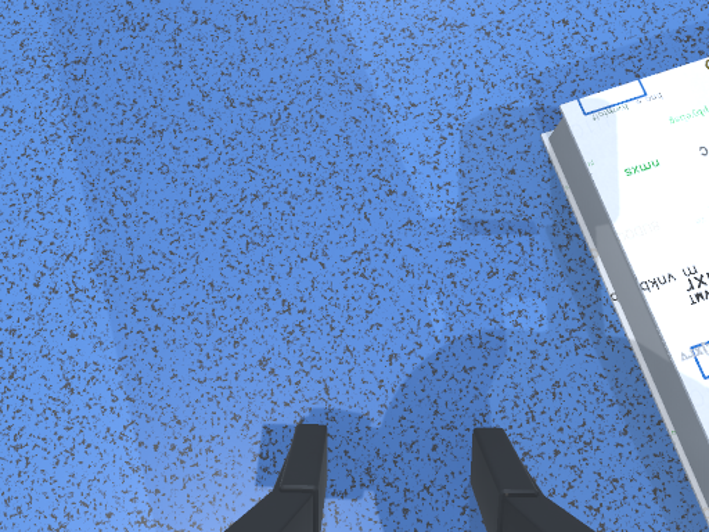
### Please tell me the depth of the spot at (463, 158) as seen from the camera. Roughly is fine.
166 mm.

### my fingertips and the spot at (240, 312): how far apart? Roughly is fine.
60 mm.

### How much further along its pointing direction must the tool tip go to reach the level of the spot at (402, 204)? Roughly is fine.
32 mm.

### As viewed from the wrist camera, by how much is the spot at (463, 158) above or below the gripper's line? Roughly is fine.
Up by 77 mm.

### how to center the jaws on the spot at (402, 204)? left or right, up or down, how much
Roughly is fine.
Right by 2 mm, up by 64 mm.

